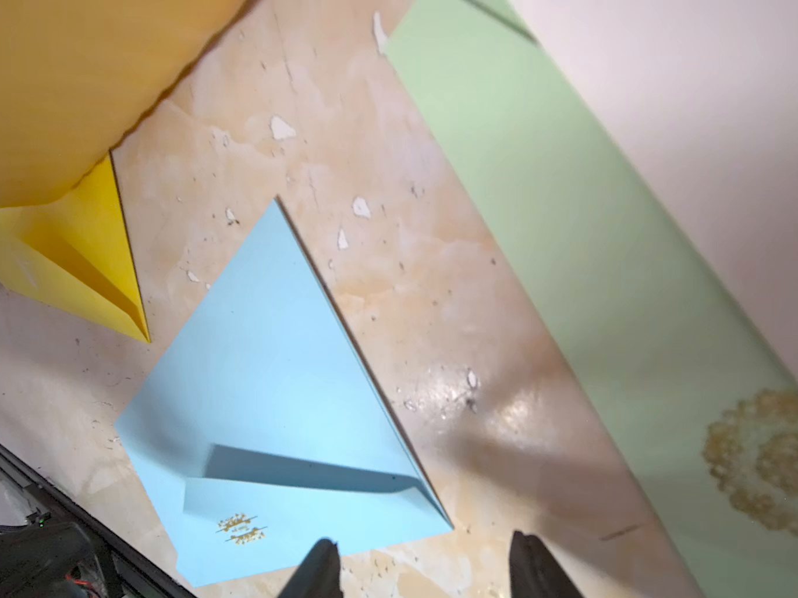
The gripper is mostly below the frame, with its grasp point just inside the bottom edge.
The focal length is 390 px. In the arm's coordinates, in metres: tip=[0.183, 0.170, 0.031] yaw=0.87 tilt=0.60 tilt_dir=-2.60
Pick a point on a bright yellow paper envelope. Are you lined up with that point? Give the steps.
Bright yellow paper envelope: at (61, 255)
Where the gripper would land if it went straight down: (470, 504)
Offset right in the image ≈ -0.237 m
Offset up in the image ≈ 0.055 m
Image right, in the arm's axes = (cos(yaw), sin(yaw)) = (cos(0.87), sin(0.87)) = (0.645, 0.764)
Image up, in the arm's axes = (-sin(yaw), cos(yaw)) = (-0.764, 0.645)
Move = offset right × image right + offset up × image up = -0.237 × (0.645, 0.764) + 0.055 × (-0.764, 0.645) = (-0.195, -0.146) m
Goal = tip + move = (0.183, 0.170) + (-0.195, -0.146) = (-0.012, 0.024) m
Distance to move = √((-0.195)² + (-0.146)²) = 0.244 m
Lined up (within 0.02 m)? 0.244 ≥ 0.02, so no
